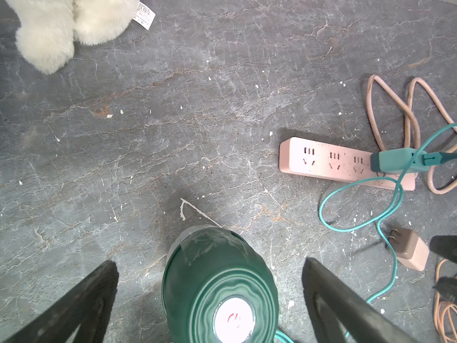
### If you cropped rows off the top of the photo one at a time, which of the green grinder at pixel (x=218, y=281) or the teal charger block at pixel (x=393, y=160) would disappear first?
The teal charger block.

### To widen the gap between the teal charger block at pixel (x=393, y=160) and the green grinder at pixel (x=218, y=281) by moving only the teal charger block at pixel (x=393, y=160), should it be shoved right or left in the image?
Right.

### Should an alarm that triggers when the teal charger block at pixel (x=393, y=160) is right of the gripper in the camera view stay silent?
No.

### If a depth map placed the teal charger block at pixel (x=393, y=160) at the distance where the green grinder at pixel (x=218, y=281) really is, would the mapped distance for the teal charger block at pixel (x=393, y=160) be too low or too high?
Too low.

